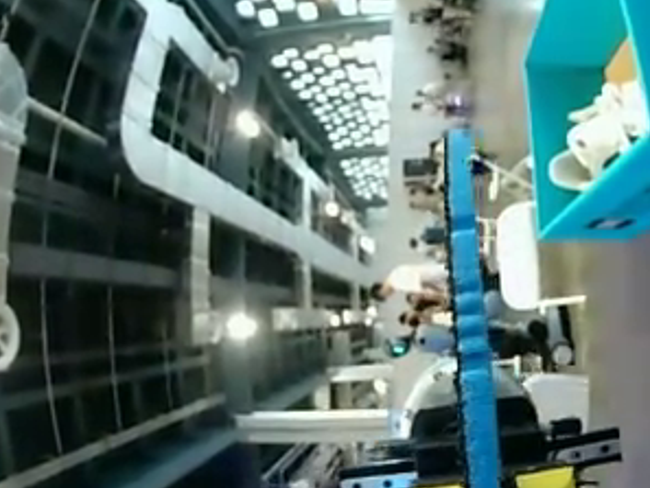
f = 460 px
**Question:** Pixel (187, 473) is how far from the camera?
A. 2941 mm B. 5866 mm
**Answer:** B

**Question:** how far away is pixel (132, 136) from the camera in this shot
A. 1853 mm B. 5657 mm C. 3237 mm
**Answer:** B

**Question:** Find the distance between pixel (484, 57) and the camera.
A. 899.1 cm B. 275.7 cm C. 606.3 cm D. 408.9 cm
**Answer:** C

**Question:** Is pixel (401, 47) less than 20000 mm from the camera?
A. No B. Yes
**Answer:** B

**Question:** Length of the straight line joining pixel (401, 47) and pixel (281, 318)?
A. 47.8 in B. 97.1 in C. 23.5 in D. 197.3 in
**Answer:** D

